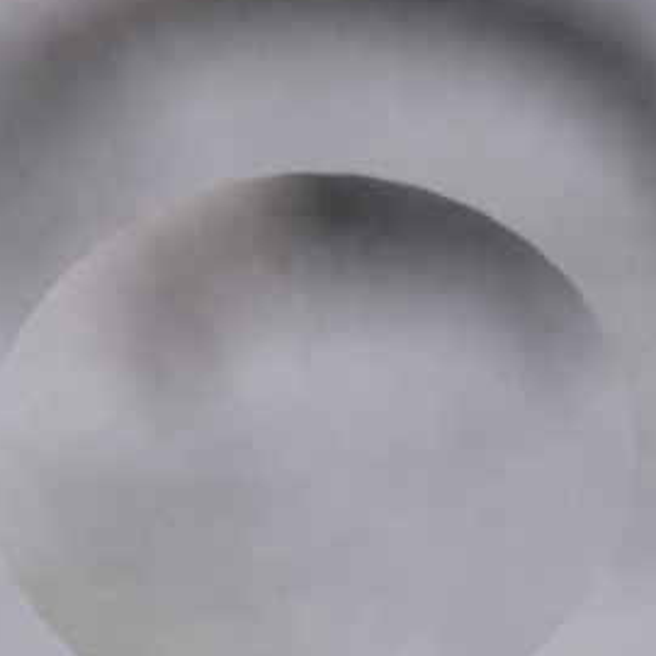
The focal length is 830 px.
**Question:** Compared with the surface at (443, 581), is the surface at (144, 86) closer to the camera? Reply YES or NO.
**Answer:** YES

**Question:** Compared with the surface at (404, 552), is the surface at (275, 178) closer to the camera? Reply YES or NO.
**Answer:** YES

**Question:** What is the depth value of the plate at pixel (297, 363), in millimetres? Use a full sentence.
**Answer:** From where the picture was taken, the plate at pixel (297, 363) is about 168 millimetres away.

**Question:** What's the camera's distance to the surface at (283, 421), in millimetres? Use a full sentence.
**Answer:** The estimated depth of the surface at (283, 421) from the camera is 172 millimetres.

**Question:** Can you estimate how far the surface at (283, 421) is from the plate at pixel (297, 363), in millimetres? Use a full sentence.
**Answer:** The plate at pixel (297, 363) and the surface at (283, 421) sit about 13 millimetres from each other.

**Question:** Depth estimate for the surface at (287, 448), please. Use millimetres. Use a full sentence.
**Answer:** The scene depth at the surface at (287, 448) is 174 millimetres.

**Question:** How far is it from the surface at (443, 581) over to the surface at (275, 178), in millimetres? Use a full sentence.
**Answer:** The segment joining the surface at (443, 581) and the surface at (275, 178) has a length of 98 millimetres.

